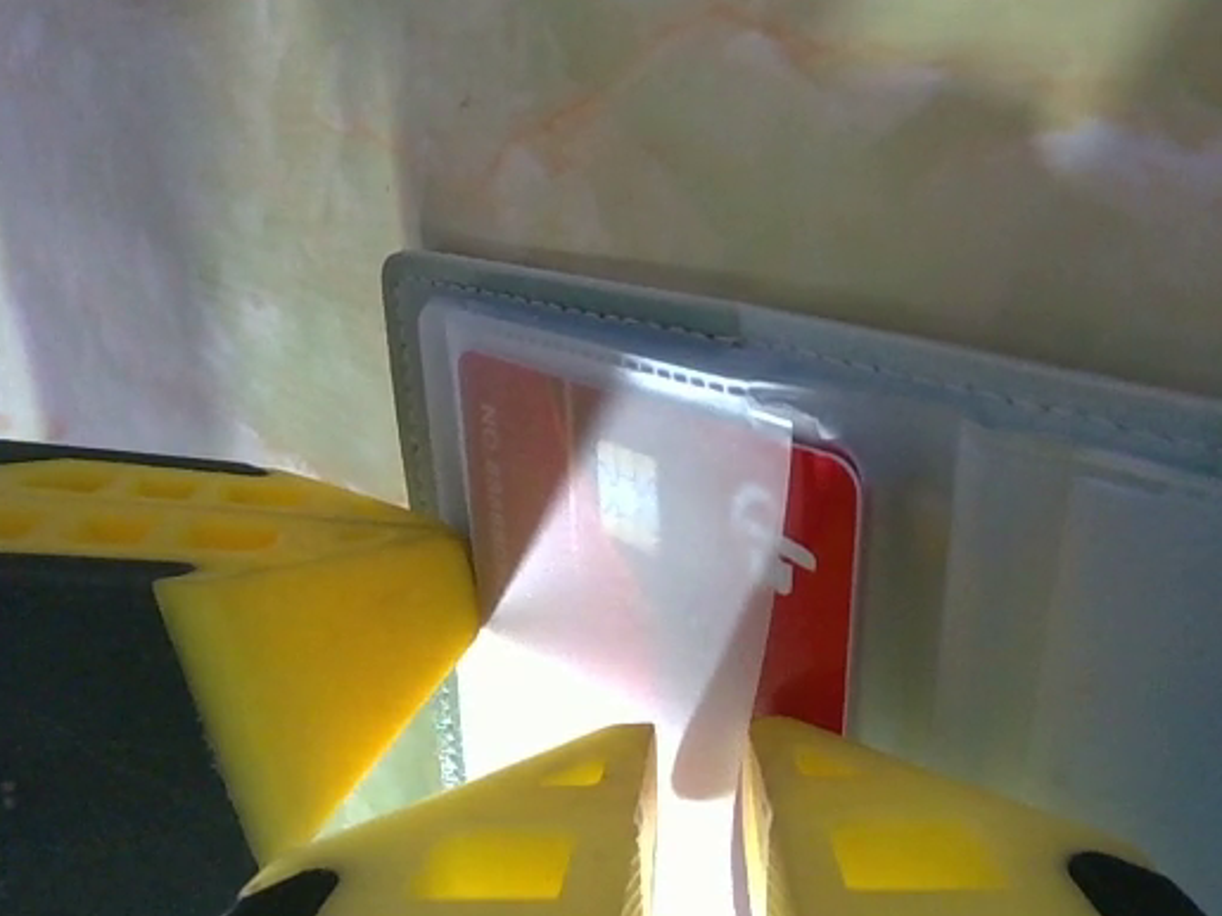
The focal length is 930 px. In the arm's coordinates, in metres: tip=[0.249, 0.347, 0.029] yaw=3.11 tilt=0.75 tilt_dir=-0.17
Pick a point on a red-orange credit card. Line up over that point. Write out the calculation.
Red-orange credit card: at (817, 592)
Where the gripper would land: (733, 738)
Error right in the image ~ 0.010 m
Error up in the image ~ 0.021 m
Image right, in the arm's axes = (cos(yaw), sin(yaw)) = (cos(3.11), sin(3.11)) = (-1.000, 0.032)
Image up, in the arm's axes = (-sin(yaw), cos(yaw)) = (-0.032, -1.000)
Move = error right * image right + error up * image up = 0.010 * (-1.000, 0.032) + 0.021 * (-0.032, -1.000) = (-0.011, -0.021) m
New position = tip + move = (0.249, 0.347) + (-0.011, -0.021) = (0.238, 0.326) m
Length of the move = sqrt((-0.011)**2 + (-0.021)**2) = 0.024 m
Already lined up (within 0.02 m)? 0.024 >= 0.02, so no
